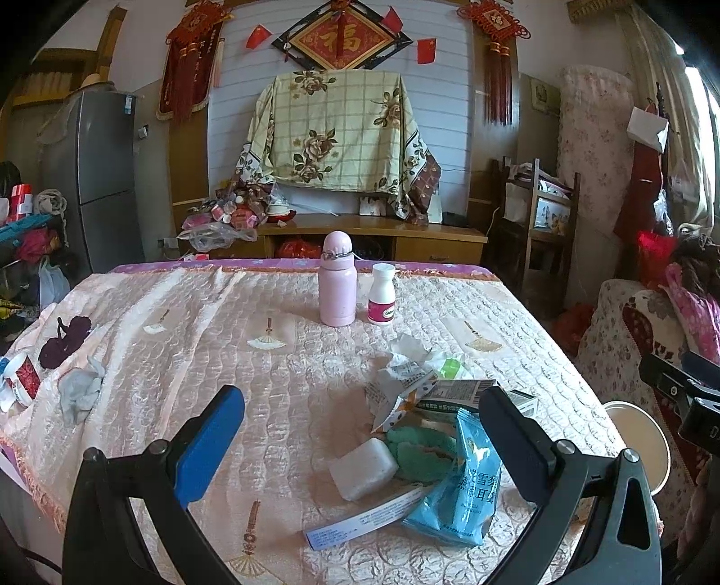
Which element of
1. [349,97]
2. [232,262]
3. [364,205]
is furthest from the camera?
[364,205]

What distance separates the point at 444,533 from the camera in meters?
0.164

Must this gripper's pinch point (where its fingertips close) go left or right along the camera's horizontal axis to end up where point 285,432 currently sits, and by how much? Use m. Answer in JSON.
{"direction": "left", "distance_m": 0.088}

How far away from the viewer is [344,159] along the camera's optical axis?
1.424 metres

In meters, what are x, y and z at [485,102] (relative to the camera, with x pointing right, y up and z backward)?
(0.822, 1.346, -1.289)

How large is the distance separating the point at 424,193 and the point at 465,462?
5.006 feet

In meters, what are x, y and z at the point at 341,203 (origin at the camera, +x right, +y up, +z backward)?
(-0.116, 0.675, -1.673)

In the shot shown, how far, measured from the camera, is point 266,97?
117.9 cm

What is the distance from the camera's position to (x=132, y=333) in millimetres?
437

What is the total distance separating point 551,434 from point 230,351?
0.506 meters

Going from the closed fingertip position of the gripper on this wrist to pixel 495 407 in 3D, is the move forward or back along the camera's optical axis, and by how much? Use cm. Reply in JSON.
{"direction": "back", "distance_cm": 4.4}

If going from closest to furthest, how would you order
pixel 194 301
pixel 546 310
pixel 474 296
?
1. pixel 194 301
2. pixel 474 296
3. pixel 546 310

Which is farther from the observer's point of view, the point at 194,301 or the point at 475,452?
the point at 194,301

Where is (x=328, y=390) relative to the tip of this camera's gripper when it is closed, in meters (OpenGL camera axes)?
(-0.042, -0.076, -0.233)

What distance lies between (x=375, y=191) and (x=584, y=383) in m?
1.413

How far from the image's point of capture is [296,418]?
318 mm

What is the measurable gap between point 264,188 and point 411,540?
65.02 inches

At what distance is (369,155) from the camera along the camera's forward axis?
141.2 centimetres

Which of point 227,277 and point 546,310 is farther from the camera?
point 546,310

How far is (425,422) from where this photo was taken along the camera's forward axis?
0.261 metres

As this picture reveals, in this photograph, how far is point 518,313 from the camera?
0.567 m

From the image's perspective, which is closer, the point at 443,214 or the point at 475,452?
the point at 475,452

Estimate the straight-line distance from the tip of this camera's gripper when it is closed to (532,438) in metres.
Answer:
0.084

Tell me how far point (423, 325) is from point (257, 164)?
1.382 meters

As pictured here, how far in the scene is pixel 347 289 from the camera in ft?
1.556

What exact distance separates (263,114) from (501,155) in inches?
59.54

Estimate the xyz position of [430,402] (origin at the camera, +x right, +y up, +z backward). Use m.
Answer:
(0.073, -0.097, -0.267)
